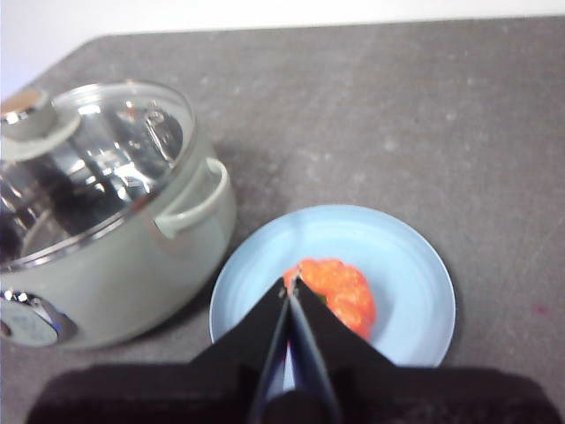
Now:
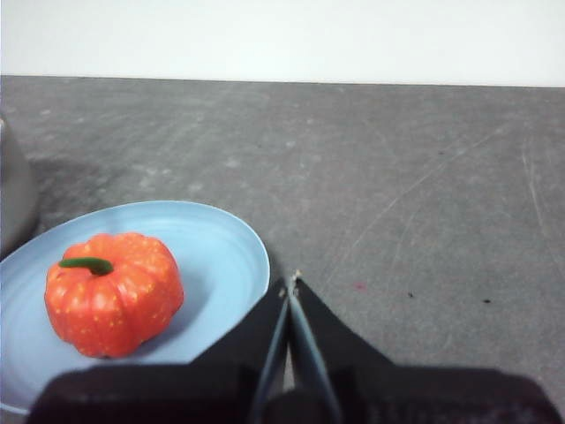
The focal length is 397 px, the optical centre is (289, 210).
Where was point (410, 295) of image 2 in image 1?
out of view
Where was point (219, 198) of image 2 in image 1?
[384, 191]
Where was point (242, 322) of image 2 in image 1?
on the gripper
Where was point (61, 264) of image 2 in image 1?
hidden
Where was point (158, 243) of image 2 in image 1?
[356, 274]
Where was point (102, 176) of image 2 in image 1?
[272, 162]
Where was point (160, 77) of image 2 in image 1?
[298, 24]
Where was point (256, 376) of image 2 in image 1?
on the gripper
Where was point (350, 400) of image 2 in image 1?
on the gripper
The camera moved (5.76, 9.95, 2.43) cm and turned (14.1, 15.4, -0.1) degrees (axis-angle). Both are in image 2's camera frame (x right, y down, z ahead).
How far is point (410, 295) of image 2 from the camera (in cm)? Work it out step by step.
Same point in image 1: out of view, so can't triangulate
Estimated depth ≈ 29.4 cm
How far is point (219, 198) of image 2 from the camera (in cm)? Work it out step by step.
Same point in image 1: (384, 191)
Lens distortion: small
Corrected for the turn = (384, 191) rotated by (-14.1, -15.4, 0.1) degrees = (276, 290)
Disparity in y = 290 - 198 = 92 px
Pixels from centre = 290 - 210 = 80 px
Depth = (focal length × move down - pixels from centre × move ahead) / disparity = (397 × 9.95 - 80 × 2.43) / 92 = (3950.15 - 194.4) / 92 = 3755.75 / 92 = 40.8 cm
